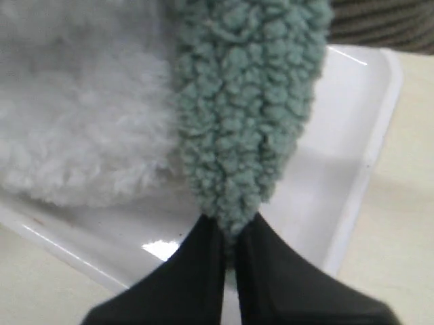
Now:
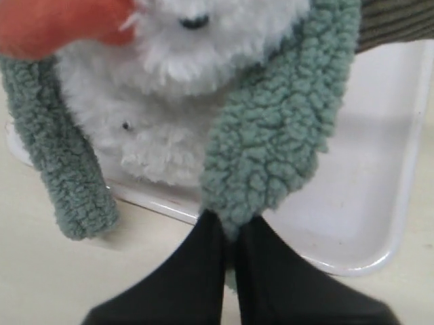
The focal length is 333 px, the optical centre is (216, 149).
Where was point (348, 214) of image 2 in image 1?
hidden
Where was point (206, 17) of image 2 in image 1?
out of view
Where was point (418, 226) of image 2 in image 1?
hidden
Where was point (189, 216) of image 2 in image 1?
[54, 244]
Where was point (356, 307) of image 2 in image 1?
on the gripper
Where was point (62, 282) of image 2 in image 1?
out of view
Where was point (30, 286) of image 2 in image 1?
out of view
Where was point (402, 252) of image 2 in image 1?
out of view
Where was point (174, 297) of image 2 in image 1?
on the gripper
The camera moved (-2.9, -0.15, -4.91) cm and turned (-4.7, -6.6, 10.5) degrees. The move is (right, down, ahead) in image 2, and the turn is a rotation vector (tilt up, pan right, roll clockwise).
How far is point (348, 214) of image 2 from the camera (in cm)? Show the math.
In image 1: hidden, so can't triangulate
Estimated depth ≈ 20.1 cm
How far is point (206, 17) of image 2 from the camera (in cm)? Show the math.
In image 1: out of view, so can't triangulate
Estimated depth ≈ 8.2 cm
